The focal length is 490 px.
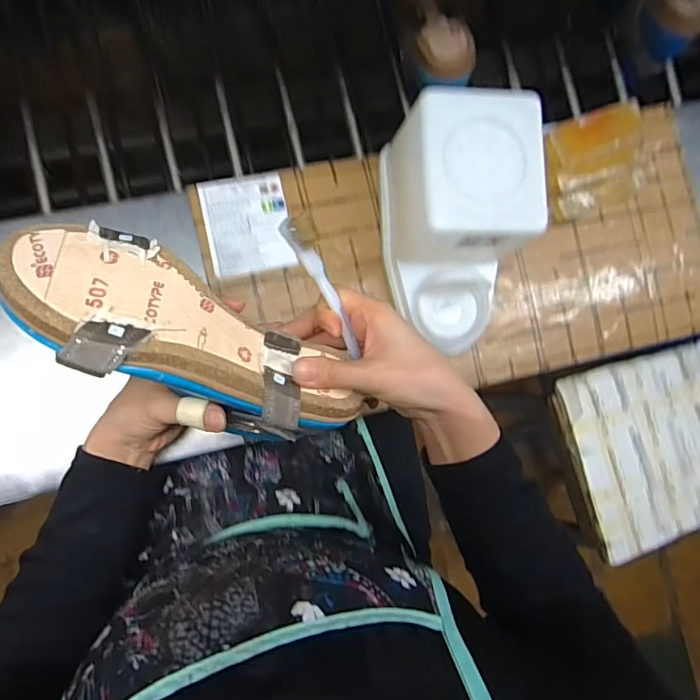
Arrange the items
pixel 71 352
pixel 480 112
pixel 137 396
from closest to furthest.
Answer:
pixel 71 352, pixel 137 396, pixel 480 112

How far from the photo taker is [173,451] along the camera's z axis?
0.409 m

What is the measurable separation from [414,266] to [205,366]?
0.761 ft

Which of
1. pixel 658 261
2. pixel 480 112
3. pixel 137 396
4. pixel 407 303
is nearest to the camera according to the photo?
pixel 137 396

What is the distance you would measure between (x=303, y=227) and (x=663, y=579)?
1.607 meters

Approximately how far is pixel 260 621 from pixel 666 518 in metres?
0.801

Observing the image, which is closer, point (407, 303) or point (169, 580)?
point (169, 580)

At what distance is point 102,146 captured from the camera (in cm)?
46.6

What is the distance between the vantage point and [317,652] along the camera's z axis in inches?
8.42

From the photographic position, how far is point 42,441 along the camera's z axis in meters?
0.385

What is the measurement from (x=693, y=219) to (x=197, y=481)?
568mm

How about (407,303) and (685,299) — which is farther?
(685,299)

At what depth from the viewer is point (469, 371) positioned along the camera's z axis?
1.577 ft

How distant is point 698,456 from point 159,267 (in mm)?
899

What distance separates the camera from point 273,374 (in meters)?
0.304

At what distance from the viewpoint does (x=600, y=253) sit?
527 millimetres

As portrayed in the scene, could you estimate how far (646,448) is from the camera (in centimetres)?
82.0

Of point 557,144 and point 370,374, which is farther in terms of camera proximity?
point 557,144

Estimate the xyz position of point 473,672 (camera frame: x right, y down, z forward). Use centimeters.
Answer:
(5.5, 14.7, 22.0)

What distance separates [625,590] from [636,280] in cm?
117.8

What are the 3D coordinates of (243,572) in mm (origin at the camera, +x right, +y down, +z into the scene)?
(-63, 129, 268)

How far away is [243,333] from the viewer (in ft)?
0.997

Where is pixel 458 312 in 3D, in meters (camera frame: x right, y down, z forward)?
(0.094, -0.032, 0.455)
